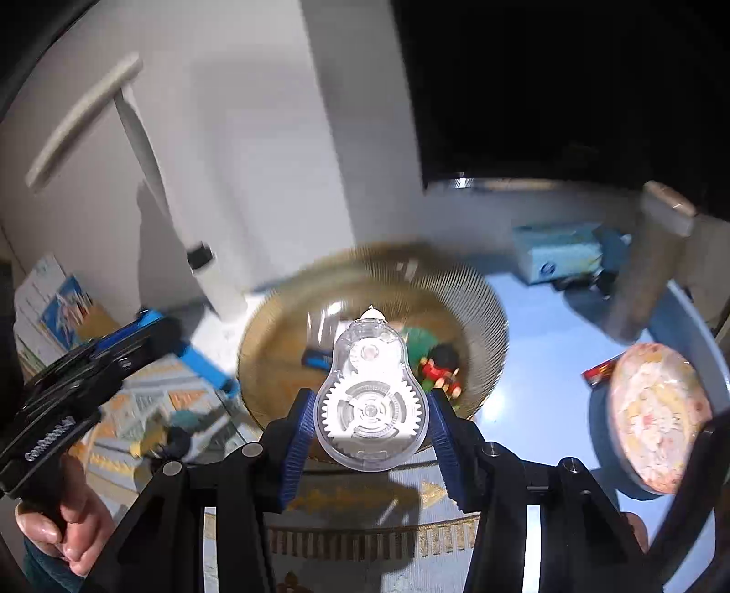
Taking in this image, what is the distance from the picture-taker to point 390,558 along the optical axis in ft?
0.578

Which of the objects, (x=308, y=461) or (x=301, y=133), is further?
(x=301, y=133)

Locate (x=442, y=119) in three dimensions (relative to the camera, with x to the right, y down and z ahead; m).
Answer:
(0.066, -0.181, 0.196)

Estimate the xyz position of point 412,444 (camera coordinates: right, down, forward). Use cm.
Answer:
(1.7, 4.6, 10.0)

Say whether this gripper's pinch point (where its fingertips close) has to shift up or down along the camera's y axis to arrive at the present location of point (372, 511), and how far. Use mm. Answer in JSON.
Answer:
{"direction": "down", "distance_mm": 131}

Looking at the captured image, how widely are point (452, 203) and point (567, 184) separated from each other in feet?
0.555

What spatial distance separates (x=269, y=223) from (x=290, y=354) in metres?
0.194

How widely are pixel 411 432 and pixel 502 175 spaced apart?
0.839 ft

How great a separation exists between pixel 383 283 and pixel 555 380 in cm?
24.8

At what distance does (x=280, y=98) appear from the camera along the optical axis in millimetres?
248

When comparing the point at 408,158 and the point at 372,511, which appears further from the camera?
the point at 408,158

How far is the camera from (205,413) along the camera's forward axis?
0.314m

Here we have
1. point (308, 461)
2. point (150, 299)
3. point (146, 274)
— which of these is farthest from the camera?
point (150, 299)

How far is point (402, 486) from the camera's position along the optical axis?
222mm

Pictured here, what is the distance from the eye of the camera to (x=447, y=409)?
9.9cm

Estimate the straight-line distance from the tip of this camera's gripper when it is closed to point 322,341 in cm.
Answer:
20.7

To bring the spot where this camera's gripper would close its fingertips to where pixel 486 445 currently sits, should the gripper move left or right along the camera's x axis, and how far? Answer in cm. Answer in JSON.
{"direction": "right", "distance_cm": 3.6}

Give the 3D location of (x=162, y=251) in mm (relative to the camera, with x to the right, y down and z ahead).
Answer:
(-363, -126, 388)

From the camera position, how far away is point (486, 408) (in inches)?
10.09

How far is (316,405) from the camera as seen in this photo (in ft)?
0.365

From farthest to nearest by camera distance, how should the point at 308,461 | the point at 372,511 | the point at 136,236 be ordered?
the point at 136,236 > the point at 308,461 > the point at 372,511

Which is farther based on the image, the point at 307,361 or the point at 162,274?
the point at 162,274

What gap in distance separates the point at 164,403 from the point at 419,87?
50.8 cm

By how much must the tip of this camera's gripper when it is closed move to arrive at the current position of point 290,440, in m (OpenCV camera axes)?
(-0.026, 0.001, -0.048)

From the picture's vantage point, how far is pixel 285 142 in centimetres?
29.2

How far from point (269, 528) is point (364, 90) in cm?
48.3

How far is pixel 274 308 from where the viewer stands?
33.1 cm
